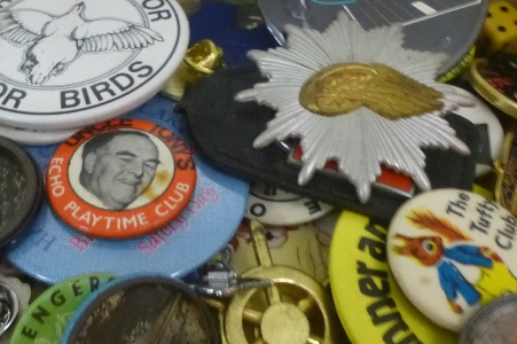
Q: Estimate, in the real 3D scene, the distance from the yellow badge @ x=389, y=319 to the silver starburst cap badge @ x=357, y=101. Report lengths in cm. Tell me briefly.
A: 4.8 centimeters or so.
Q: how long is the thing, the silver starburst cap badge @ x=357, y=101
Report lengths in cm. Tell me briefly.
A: Approximately 5.1 centimeters.
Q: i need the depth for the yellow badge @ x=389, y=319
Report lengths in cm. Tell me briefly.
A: 22.1 centimeters.
